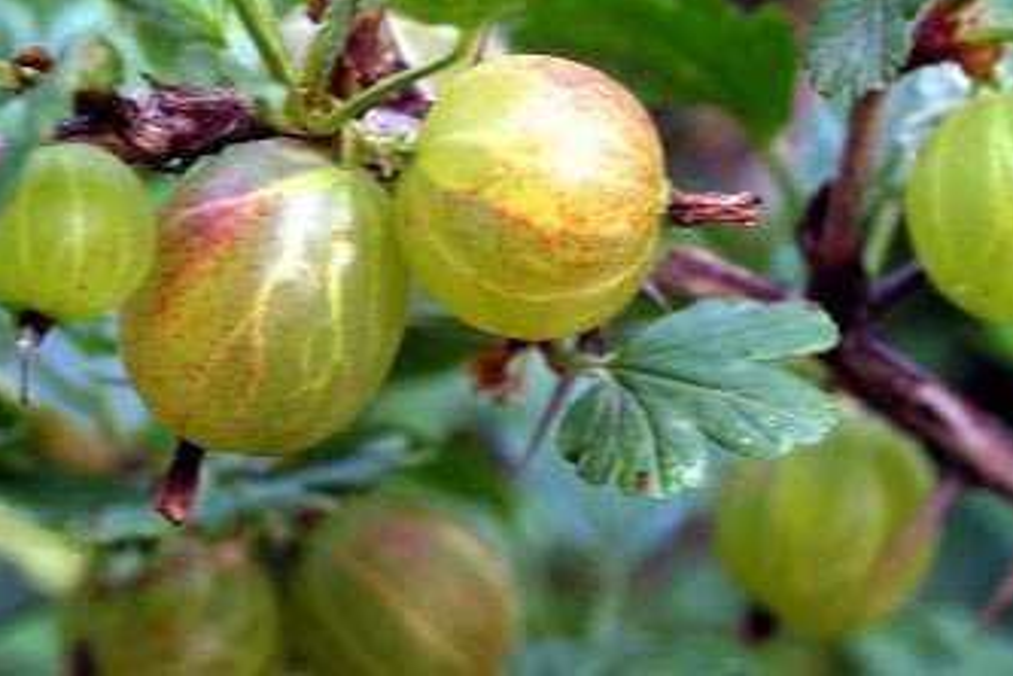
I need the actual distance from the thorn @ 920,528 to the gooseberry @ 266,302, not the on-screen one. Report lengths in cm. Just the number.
8.3
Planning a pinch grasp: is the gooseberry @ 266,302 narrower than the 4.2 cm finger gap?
yes
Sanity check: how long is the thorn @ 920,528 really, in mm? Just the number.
11
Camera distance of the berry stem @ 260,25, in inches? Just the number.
7.7
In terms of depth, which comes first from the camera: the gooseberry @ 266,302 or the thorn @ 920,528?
gooseberry
